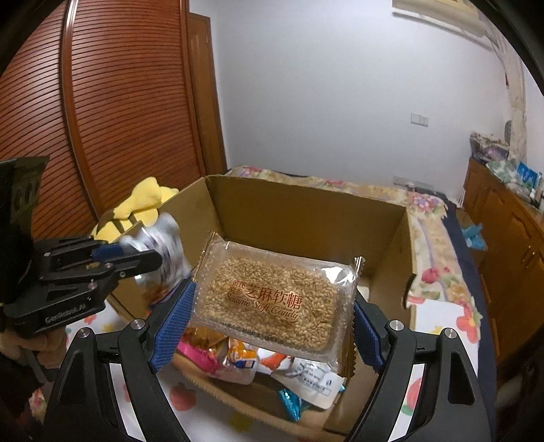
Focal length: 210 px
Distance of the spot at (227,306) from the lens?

around 10.7 cm

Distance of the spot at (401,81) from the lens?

around 113.2 cm

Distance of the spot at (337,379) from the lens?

around 16.0 cm

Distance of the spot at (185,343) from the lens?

around 20.3 cm

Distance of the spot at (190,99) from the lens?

around 96.8 cm

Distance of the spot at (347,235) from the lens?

around 26.6 cm

